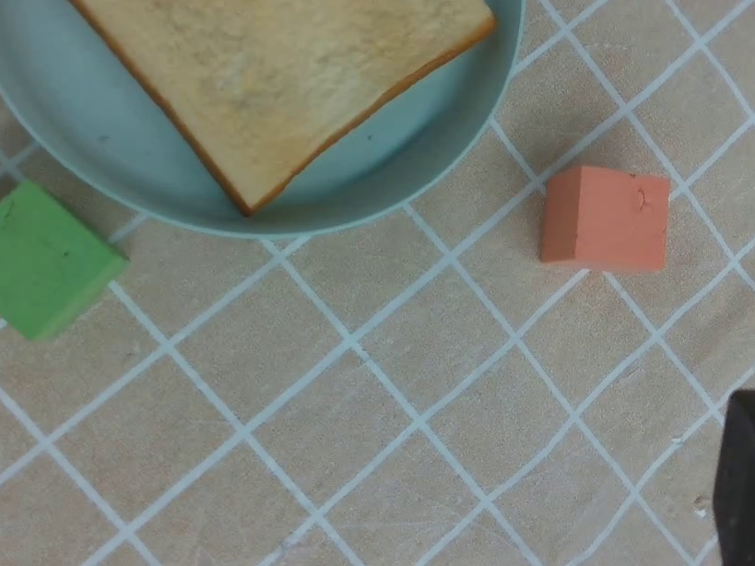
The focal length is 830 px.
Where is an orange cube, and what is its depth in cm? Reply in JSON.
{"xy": [605, 221], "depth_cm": 30.0}
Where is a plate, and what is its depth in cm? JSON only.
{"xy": [76, 99], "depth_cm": 28.3}
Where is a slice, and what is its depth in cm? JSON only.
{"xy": [277, 9], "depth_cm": 28.7}
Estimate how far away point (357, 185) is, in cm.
30.9
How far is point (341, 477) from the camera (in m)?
0.301
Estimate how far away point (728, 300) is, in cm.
35.0
